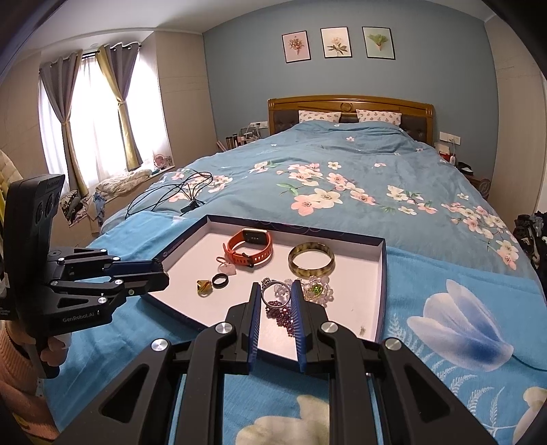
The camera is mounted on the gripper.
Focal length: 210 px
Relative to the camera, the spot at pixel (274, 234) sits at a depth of 31.9 centimetres.
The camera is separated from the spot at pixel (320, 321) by 8.6 centimetres.
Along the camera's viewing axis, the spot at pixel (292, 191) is 58.6 centimetres out.
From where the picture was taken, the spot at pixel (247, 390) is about 14.6 centimetres away.
